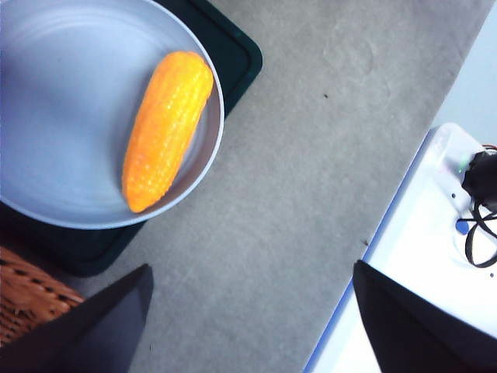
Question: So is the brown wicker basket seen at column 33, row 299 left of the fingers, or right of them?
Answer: Left.

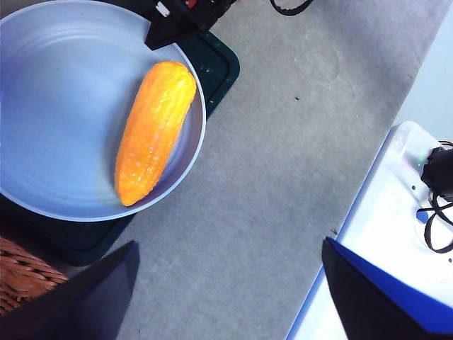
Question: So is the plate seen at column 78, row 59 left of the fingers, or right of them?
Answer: Left.

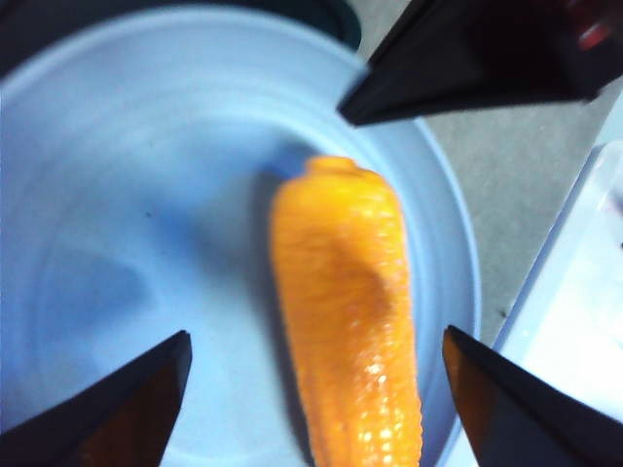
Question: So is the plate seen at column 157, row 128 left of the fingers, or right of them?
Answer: Left.

